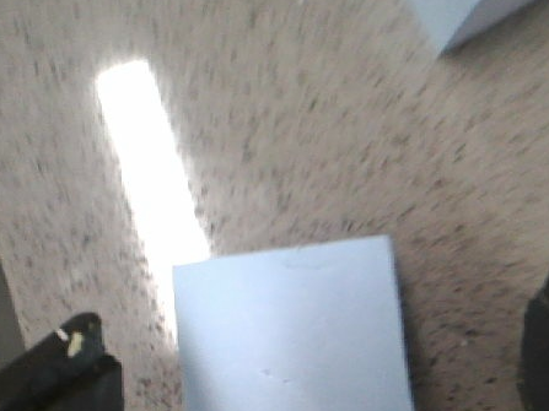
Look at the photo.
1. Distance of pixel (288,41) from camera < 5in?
no
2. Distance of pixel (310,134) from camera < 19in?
yes
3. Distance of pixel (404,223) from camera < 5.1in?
no
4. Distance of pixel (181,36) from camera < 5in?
no
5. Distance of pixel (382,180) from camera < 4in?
no
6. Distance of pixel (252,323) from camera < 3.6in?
no
